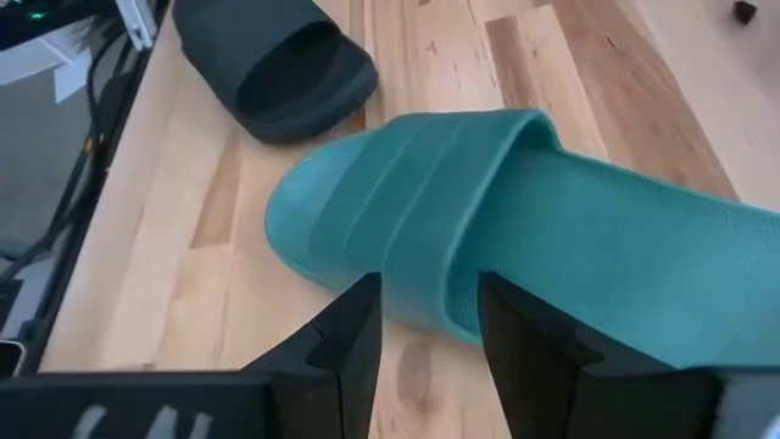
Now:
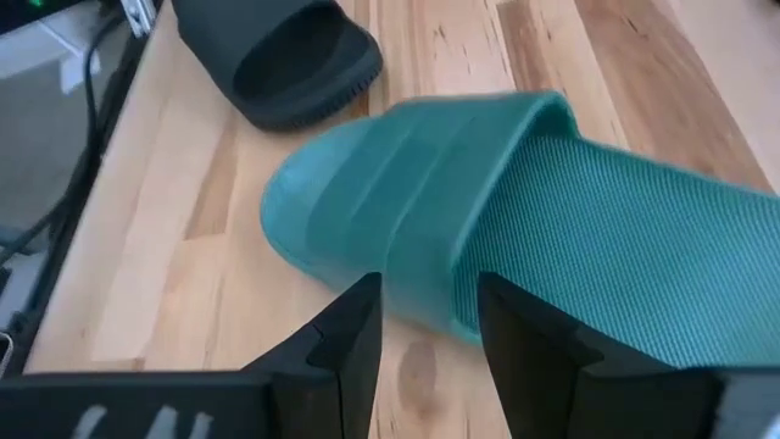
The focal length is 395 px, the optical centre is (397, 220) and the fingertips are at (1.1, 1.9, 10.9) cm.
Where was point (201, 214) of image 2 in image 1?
[206, 224]
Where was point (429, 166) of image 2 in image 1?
[425, 177]
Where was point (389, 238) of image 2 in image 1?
[388, 243]
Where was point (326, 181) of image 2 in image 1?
[328, 192]
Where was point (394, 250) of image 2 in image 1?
[393, 253]
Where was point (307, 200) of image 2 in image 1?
[310, 210]
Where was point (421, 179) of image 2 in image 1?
[417, 191]
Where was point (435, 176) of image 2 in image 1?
[430, 188]
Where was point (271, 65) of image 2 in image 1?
[272, 81]
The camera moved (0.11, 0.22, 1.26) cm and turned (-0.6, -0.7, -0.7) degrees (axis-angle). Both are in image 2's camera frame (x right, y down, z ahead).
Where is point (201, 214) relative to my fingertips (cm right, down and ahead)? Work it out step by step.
Match in image 1: (206, 224)
Lens distortion: small
Corrected for the turn = (206, 224) rotated by (0.6, 0.7, 0.7) degrees = (212, 218)
Shift in x = 212 - 201 = 11 px
Pixels from centre = 212 - 397 = -185 px
Depth = (focal length × move right - pixels from centre × move ahead) / shift = (395 × 0.11 - (-185) × 1.26) / 11 = (43.45 - (-233.1)) / 11 = 276.55 / 11 = 25.1 cm
Right of the camera = (x - centre x) × depth / focal length = (201 - 397) × 25.1 / 395 = -12.5 cm
Down from the camera = (y - centre y) × depth / focal length = (214 - 220) × 25.1 / 395 = -0.4 cm
Offset = (right, down, depth) - fingertips = (-12.5, -0.4, 25.1) - (1.1, 1.9, 10.9) = (-13.6, -2.3, 14.2) cm
Would the fingertips close on that exact spot? no
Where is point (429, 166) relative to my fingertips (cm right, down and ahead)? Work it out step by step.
Match in image 1: (425, 177)
Lens distortion: small
Corrected for the turn = (425, 177) rotated by (0.6, 0.7, 0.7) degrees = (430, 173)
Shift in y = 173 - 166 = 7 px, too small to triangulate
Depth by eye ≈ 14.4 cm
Right of the camera = (x - centre x) × depth / focal length = (429 - 397) × 14.4 / 395 = 1.2 cm
Down from the camera = (y - centre y) × depth / focal length = (166 - 220) × 14.4 / 395 = -2.0 cm
Offset = (right, down, depth) - fingertips = (1.2, -2.0, 14.4) - (1.1, 1.9, 10.9) = (0.1, -3.9, 3.5) cm
Would the fingertips close on that exact spot? no
